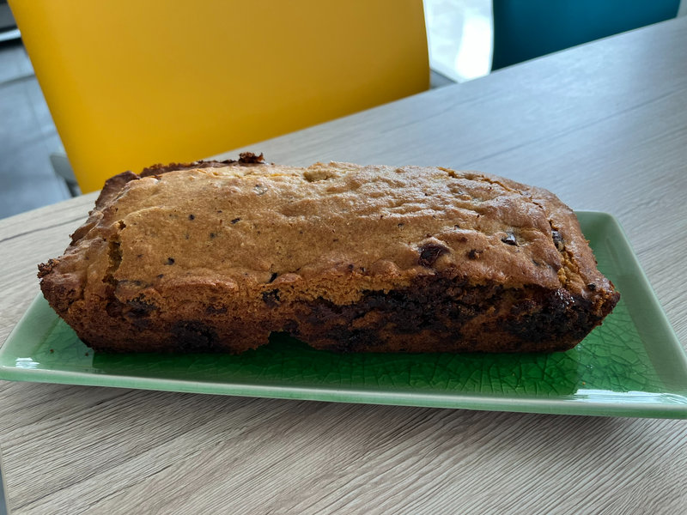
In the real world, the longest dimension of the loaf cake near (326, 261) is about 25.0cm.
